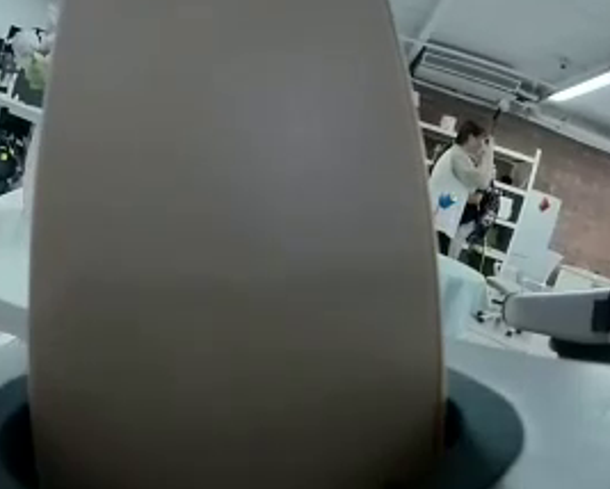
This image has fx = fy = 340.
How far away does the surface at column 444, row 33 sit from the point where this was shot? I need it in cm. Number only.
340
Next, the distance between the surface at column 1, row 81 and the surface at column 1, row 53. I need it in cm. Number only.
32
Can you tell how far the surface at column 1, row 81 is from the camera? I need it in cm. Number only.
197
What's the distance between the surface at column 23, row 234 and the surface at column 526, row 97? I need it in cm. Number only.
524
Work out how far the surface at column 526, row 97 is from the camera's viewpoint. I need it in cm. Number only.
403
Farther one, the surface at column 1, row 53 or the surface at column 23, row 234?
surface at column 1, row 53
